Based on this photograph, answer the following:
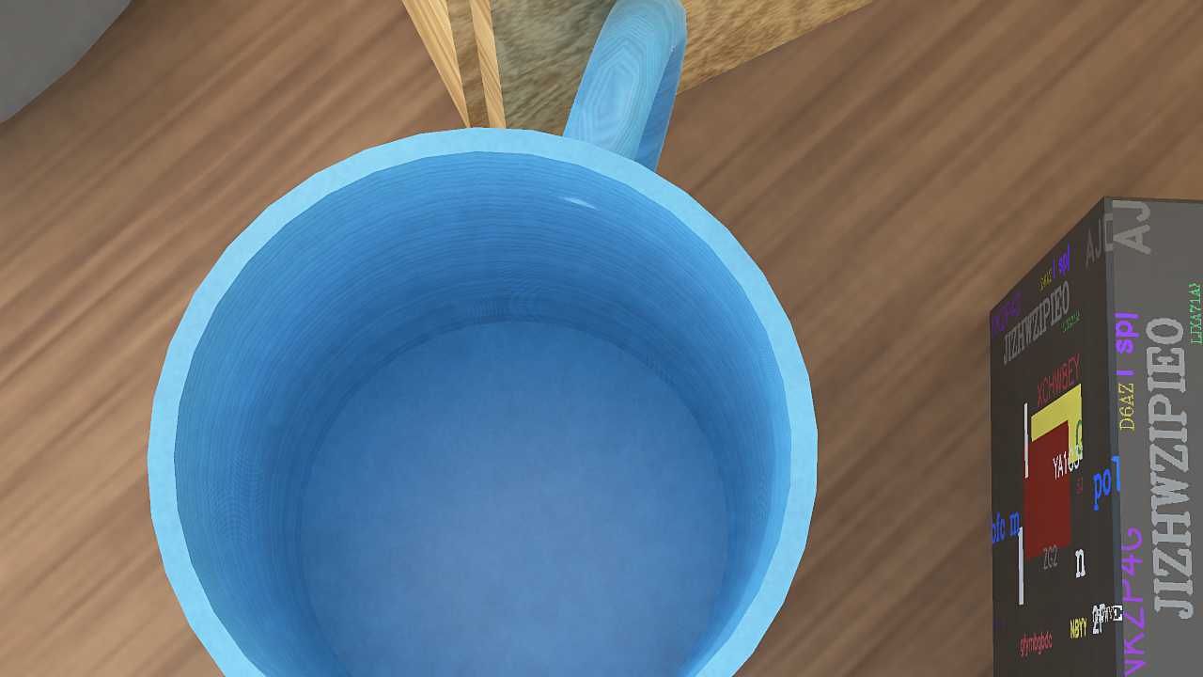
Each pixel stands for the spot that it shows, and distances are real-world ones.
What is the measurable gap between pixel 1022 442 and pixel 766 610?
92 mm

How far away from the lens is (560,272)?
254 millimetres

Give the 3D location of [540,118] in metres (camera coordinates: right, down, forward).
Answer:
(-0.010, -0.036, 0.281)

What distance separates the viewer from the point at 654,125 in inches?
10.40

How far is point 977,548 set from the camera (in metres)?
0.29

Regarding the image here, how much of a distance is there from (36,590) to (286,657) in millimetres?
83

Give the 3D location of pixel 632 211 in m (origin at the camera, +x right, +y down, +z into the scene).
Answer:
(0.004, -0.016, 0.211)

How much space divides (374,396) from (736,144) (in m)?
0.08

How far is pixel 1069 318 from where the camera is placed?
24.5 centimetres

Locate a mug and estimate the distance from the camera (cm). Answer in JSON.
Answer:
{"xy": [490, 410], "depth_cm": 28.7}

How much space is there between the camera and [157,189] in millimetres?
299

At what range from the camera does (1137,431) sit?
22.2cm

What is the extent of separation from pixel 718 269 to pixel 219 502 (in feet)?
0.23

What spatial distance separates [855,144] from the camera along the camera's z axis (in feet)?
0.99

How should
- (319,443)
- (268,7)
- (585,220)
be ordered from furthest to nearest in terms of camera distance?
(268,7)
(319,443)
(585,220)

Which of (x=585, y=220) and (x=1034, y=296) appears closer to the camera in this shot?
(x=585, y=220)

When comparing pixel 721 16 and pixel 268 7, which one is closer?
pixel 721 16

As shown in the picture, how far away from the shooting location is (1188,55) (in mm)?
306
